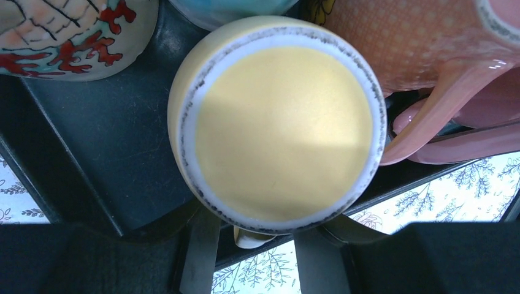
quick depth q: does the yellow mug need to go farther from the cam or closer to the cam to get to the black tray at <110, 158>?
farther

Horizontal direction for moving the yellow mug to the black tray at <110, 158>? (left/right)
left

